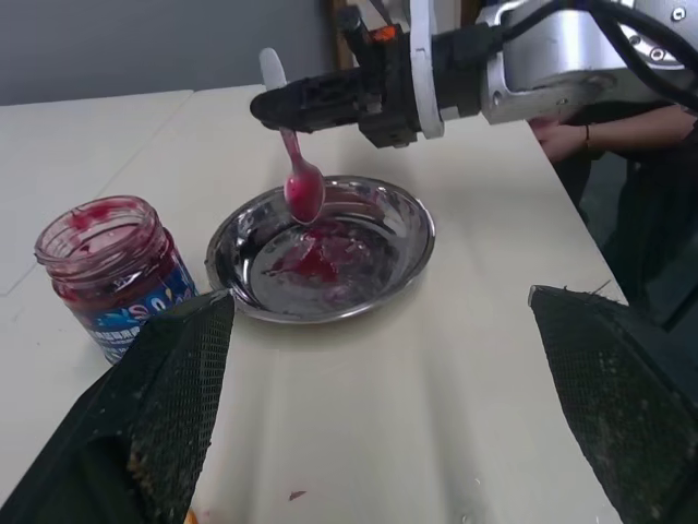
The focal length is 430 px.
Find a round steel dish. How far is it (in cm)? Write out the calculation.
Pixel: (420, 235)
Opposite edges: (209, 277), (433, 224)
Apparent size = sqrt((433 - 209)^2 + (277 - 224)^2) = 230 px
True size: about 13.5 cm
Depth = focal length * true size / apparent size = 430 * 13.5 / 230 = 25.2 cm
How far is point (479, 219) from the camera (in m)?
0.30
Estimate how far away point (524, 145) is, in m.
0.37
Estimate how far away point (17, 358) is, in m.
0.25
